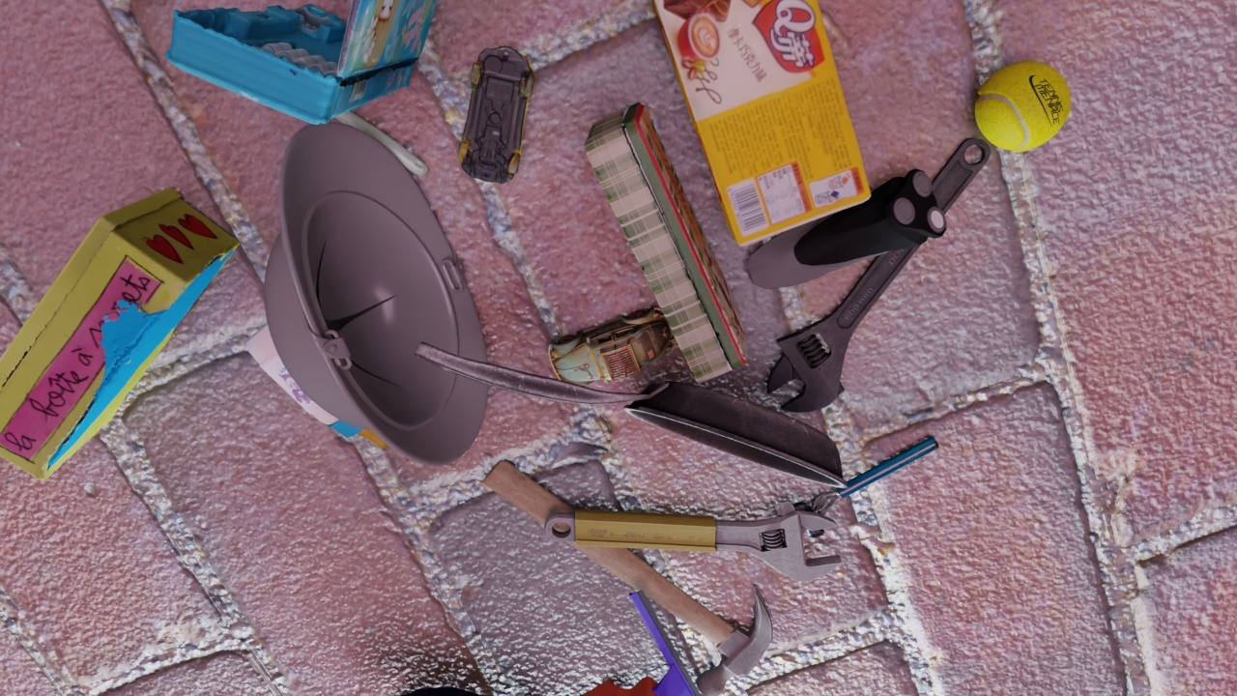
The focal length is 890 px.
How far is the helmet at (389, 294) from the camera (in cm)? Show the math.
Endpoints: (311, 124), (424, 463)
True span ≈ 27.8 cm
Span in the image = √((424 − 311)² + (463 − 124)²) = 357 px
Distance = focal length × true span / span in the image = 890 × 27.8 / 357 = 69.3 cm
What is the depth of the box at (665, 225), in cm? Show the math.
Endpoints: (609, 117), (727, 371)
True span ≈ 21.6 cm
Span in the image = √((727 − 609)² + (371 − 117)²) = 280 px
Distance = focal length × true span / span in the image = 890 × 21.6 / 280 = 68.7 cm
